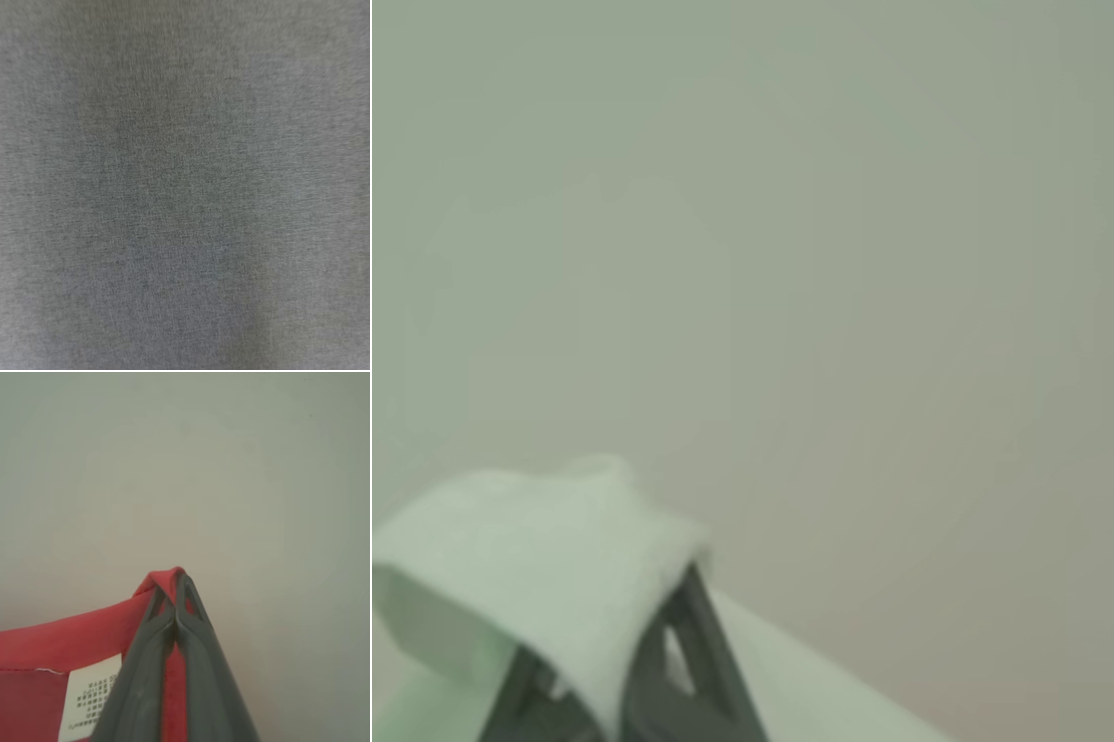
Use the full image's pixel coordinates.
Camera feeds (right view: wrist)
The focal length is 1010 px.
depth reading for point (680, 330):
10 in
distance from camera to point (990, 113):
12 in
depth of point (461, 46):
9 in
range offset point (924, 478) behind point (546, 394):
2 in
